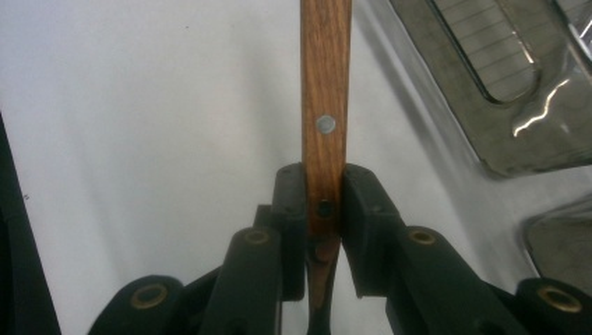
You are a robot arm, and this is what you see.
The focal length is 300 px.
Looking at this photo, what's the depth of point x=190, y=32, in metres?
Looks like 0.181 m.

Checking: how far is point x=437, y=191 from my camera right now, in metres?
Somewhere near 0.162 m.

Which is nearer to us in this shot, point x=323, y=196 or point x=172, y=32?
Point x=323, y=196, it seems.

